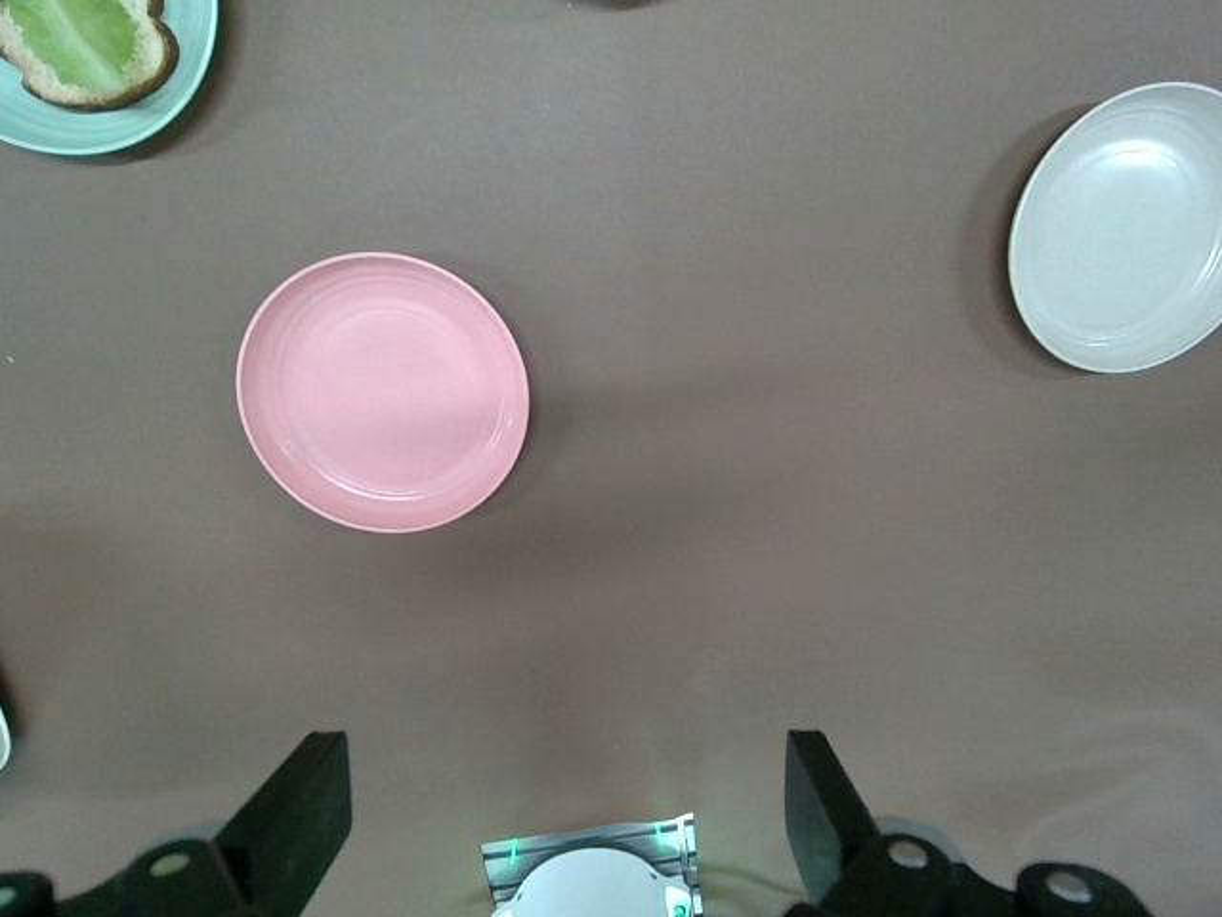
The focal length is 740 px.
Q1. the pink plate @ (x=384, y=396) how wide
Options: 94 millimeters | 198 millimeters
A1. 198 millimeters

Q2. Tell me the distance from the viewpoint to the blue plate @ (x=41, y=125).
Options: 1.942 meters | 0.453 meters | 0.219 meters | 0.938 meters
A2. 0.453 meters

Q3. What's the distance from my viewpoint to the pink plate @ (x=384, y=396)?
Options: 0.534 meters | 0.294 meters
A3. 0.534 meters

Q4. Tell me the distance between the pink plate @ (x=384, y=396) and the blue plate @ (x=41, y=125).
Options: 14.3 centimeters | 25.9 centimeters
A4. 25.9 centimeters

